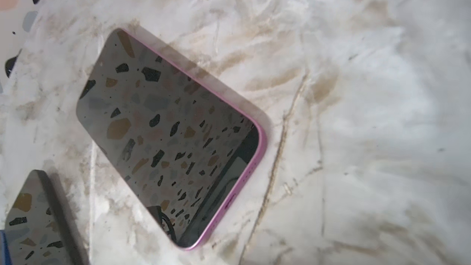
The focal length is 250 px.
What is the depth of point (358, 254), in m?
0.092
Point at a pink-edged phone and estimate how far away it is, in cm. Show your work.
Position in the image: (184, 147)
Edge pixels: (127, 183), (196, 81)
Size in the image = √((196 − 127)² + (183 − 81)²) = 123 px
Real size ≈ 7.0 cm
Distance from the camera = focal length × real size / size in the image = 250 × 7.0 / 123 = 14.2 cm
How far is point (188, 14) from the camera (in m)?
0.158
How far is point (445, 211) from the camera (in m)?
0.081
